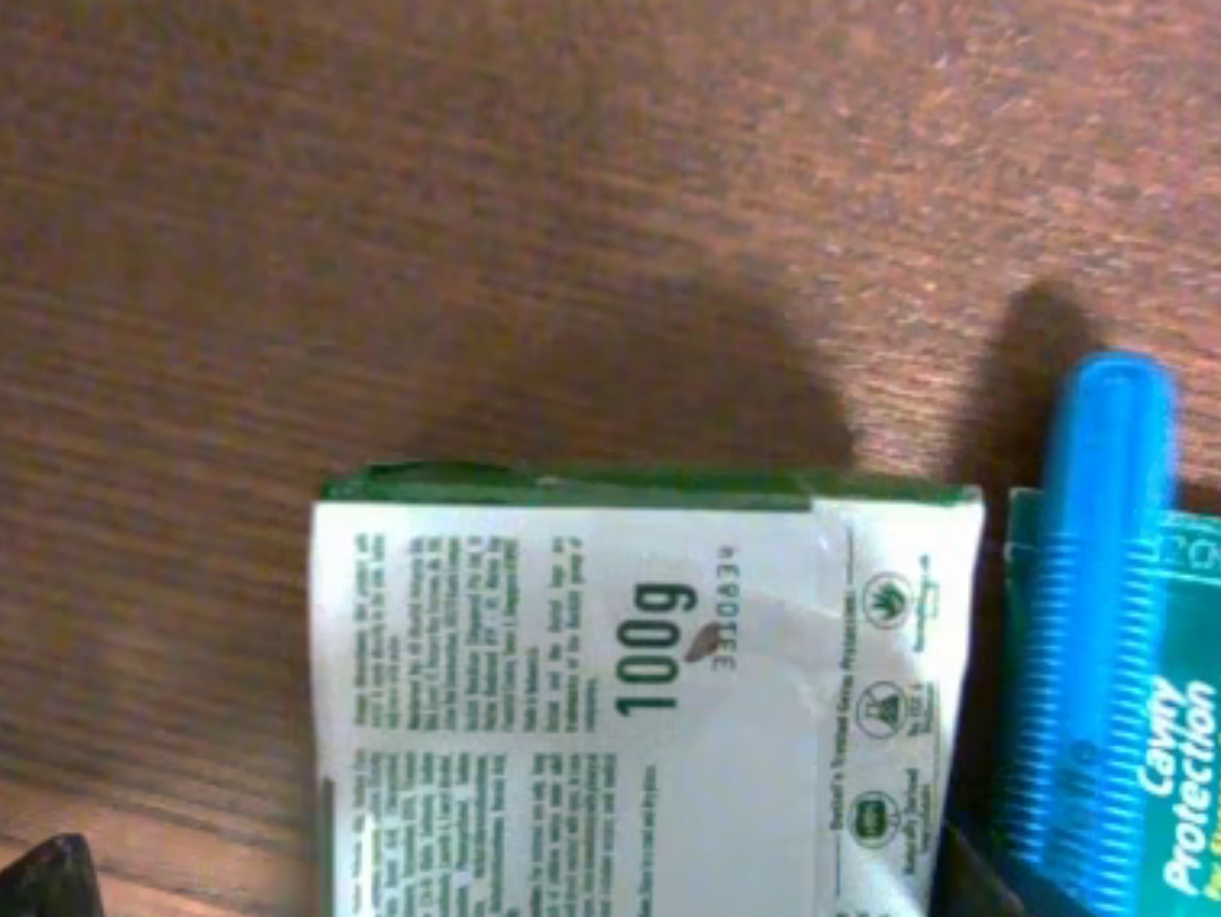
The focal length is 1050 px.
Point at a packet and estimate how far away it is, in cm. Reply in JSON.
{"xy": [637, 653], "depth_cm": 8.3}
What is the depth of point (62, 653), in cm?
11.2
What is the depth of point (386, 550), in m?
0.08
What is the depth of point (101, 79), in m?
0.11
